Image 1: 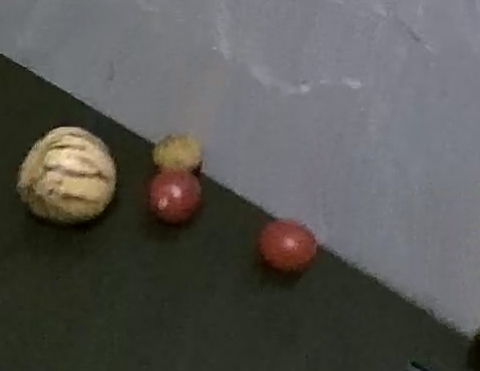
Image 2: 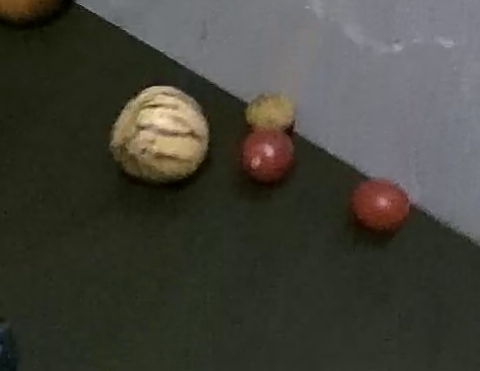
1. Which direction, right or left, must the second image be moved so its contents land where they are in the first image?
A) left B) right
A) left
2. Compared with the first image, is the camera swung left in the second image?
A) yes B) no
A) yes
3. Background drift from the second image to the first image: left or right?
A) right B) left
B) left
